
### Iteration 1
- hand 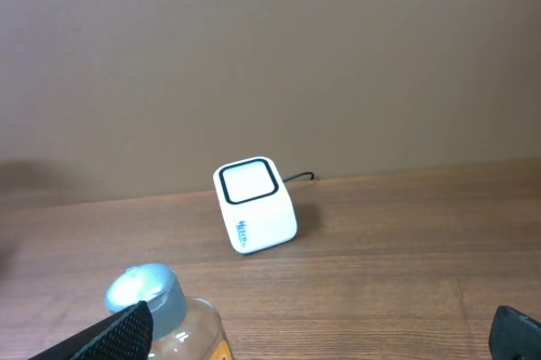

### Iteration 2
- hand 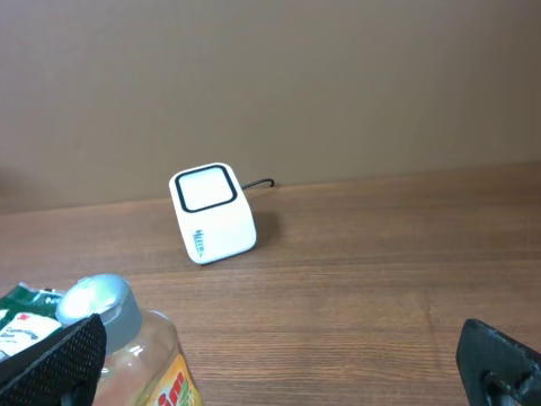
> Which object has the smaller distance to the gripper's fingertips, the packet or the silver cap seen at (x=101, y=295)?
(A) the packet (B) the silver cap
B
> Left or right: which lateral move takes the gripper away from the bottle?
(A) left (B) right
B
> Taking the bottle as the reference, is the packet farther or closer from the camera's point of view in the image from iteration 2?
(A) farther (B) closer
A
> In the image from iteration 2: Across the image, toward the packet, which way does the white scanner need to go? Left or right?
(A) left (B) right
A
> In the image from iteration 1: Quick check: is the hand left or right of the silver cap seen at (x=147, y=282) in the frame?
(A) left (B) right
B
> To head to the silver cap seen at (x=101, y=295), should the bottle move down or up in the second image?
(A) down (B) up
B
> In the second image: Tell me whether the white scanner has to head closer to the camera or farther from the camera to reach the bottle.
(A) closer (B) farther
A
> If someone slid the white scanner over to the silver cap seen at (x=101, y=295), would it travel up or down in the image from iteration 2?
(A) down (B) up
A
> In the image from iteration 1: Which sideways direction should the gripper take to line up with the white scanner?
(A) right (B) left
B
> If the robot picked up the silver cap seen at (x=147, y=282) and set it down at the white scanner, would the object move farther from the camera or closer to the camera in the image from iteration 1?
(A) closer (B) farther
B
